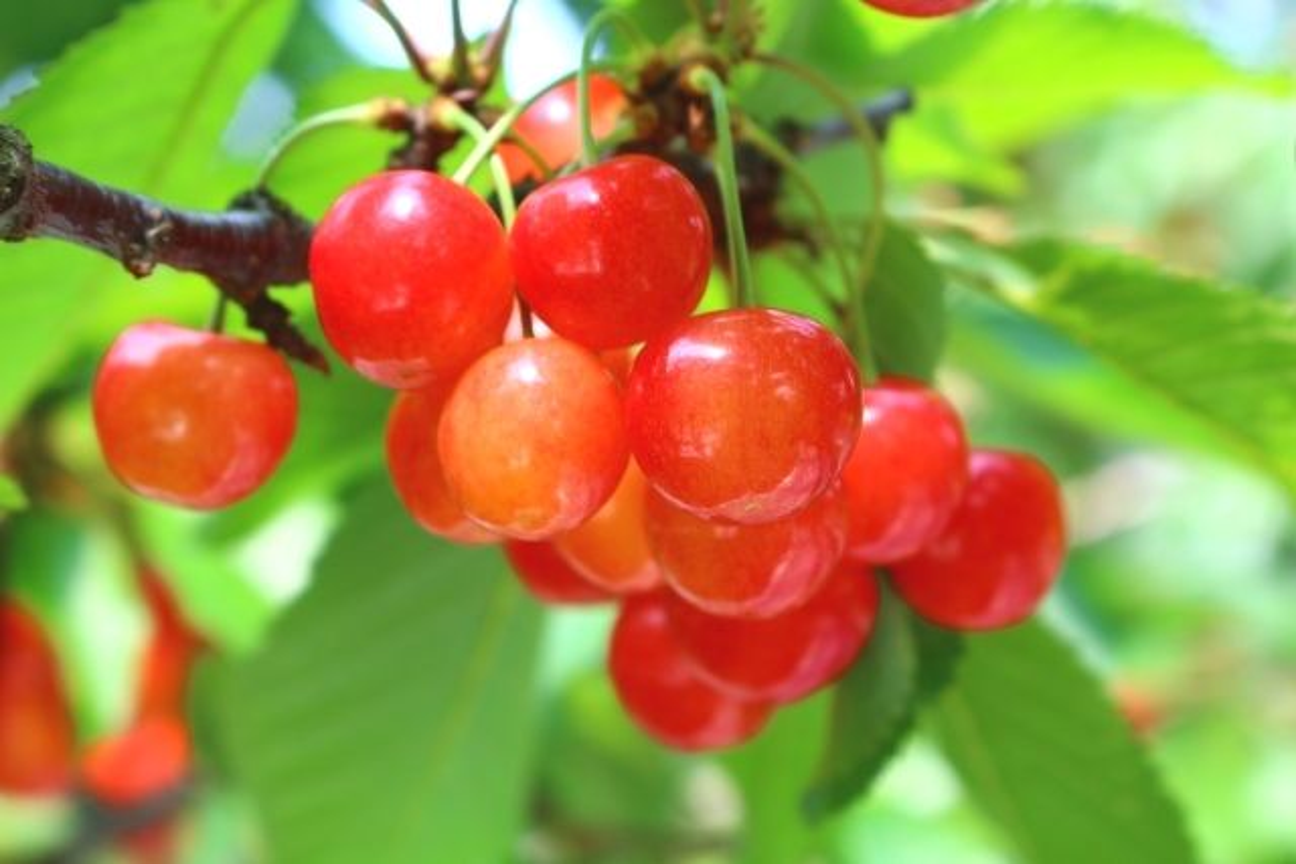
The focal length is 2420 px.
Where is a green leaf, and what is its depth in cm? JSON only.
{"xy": [879, 703], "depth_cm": 25.6}
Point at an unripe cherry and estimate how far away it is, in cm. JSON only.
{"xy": [744, 413], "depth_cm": 20.6}
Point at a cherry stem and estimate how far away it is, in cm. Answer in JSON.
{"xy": [873, 183], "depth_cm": 27.3}
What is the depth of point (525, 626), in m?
0.341
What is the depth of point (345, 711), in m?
0.327
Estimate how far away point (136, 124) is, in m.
0.273
